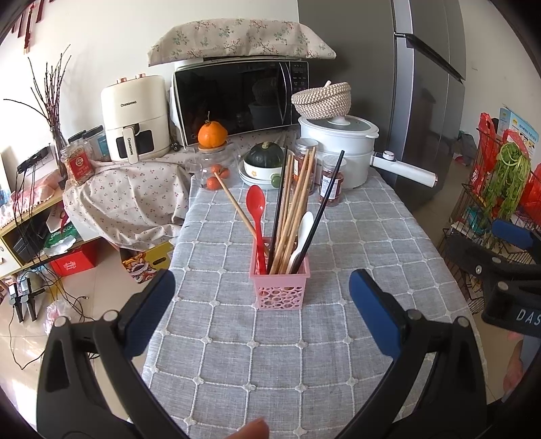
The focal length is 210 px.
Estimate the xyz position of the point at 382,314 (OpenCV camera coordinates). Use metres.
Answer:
(0.052, 0.044, 0.070)

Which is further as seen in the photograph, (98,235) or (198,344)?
(98,235)

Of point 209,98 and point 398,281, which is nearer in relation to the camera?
point 398,281

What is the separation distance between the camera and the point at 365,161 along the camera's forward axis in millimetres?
502

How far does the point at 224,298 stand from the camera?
32.9 cm

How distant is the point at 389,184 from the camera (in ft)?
2.130

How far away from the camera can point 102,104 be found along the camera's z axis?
456 millimetres

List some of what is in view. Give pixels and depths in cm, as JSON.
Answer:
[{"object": "air fryer", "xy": [135, 118], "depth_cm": 50.8}, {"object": "white spoon", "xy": [303, 233], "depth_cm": 27.0}, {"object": "pink perforated utensil holder", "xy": [281, 287], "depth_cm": 26.4}, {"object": "grey checked tablecloth", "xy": [271, 355], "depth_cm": 24.6}, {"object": "red spoon", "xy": [258, 216], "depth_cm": 29.0}]

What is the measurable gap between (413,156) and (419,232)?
1.196ft

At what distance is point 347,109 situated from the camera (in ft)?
1.558

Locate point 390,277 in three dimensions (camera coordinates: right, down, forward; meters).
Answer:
(0.246, 0.123, 0.328)

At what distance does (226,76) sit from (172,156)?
0.999 feet

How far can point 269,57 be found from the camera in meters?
0.521

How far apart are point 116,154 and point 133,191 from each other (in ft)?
0.480

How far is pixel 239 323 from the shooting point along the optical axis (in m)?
0.290

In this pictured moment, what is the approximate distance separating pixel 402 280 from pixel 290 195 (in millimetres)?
278

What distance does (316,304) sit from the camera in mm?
309
